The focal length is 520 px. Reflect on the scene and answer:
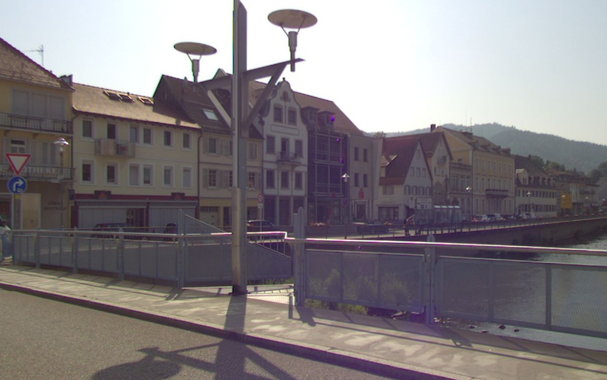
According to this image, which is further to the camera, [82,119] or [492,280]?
[82,119]

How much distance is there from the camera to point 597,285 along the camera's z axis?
5049 mm

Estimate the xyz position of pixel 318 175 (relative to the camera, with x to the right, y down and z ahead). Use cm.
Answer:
(181, -171, 6158)

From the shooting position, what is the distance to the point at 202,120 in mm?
48948

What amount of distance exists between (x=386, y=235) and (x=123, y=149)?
70.4 feet

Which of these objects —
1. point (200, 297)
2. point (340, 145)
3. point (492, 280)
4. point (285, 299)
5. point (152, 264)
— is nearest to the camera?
point (492, 280)

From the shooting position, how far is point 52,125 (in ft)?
122

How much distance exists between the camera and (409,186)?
7533 centimetres

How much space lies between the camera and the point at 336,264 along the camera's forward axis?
743 centimetres

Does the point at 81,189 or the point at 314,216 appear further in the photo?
the point at 314,216

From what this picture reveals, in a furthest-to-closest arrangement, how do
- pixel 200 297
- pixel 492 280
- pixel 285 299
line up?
pixel 200 297
pixel 285 299
pixel 492 280

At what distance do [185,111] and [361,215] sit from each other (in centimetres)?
3770

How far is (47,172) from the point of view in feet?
118

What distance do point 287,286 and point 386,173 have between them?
6771 centimetres

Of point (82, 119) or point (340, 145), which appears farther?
point (340, 145)

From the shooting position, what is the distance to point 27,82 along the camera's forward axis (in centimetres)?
3659

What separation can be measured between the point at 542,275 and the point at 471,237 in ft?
160

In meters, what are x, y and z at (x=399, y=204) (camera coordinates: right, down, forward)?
(13.84, 2.02, 74.20)

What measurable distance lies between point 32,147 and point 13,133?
1.75 m

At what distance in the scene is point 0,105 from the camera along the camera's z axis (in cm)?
3550

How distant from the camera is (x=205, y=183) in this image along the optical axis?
4760 cm

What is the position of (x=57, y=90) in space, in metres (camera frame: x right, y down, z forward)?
(-16.91, -6.64, 37.62)

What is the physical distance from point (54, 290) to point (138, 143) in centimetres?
3389
